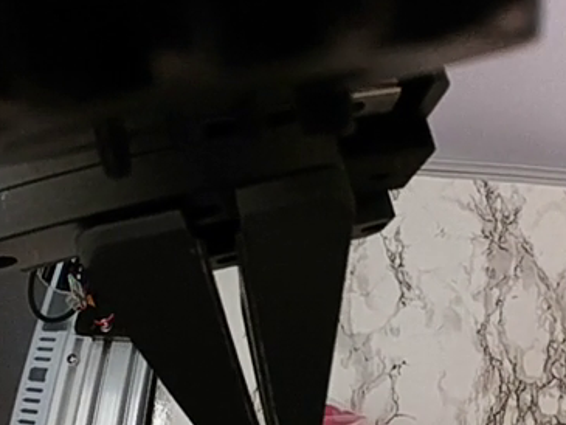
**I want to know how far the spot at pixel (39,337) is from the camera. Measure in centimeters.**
~49 centimeters.

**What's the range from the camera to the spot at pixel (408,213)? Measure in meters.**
~0.60 meters.

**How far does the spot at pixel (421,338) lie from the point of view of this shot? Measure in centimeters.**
~49 centimeters.

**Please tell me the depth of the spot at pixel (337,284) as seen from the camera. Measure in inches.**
~4 inches.

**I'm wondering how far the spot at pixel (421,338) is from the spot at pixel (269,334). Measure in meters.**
~0.43 meters.

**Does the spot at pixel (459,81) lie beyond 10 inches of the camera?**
Yes.

